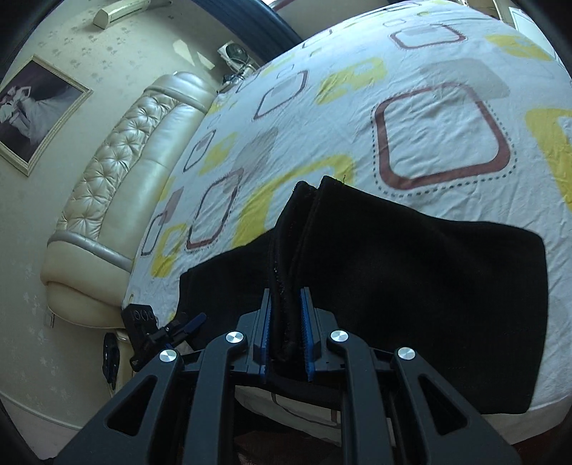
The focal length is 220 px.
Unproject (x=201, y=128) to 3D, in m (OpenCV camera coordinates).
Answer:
(-0.572, -0.735, 1.238)

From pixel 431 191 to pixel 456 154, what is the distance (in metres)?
0.069

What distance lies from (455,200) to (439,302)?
12.7 cm

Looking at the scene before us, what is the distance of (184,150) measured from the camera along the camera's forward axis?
121.8cm

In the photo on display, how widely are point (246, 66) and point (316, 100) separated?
192.4 centimetres

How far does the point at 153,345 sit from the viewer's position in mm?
215

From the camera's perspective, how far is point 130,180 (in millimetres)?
962

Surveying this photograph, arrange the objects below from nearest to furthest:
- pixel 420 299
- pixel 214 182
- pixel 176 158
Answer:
1. pixel 420 299
2. pixel 214 182
3. pixel 176 158

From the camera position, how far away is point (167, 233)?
754 mm

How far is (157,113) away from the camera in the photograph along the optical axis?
1.124 meters

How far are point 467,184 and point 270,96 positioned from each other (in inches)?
28.97

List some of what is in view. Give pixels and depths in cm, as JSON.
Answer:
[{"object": "bed sheet", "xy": [443, 136], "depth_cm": 21.4}]

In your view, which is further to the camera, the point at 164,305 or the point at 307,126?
the point at 164,305

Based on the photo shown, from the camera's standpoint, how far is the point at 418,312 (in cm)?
13.0

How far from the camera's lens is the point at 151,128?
108.6 centimetres

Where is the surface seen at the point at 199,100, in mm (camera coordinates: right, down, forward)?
(-672, -1051, 1315)

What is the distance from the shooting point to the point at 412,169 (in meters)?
0.233

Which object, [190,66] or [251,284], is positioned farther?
[190,66]
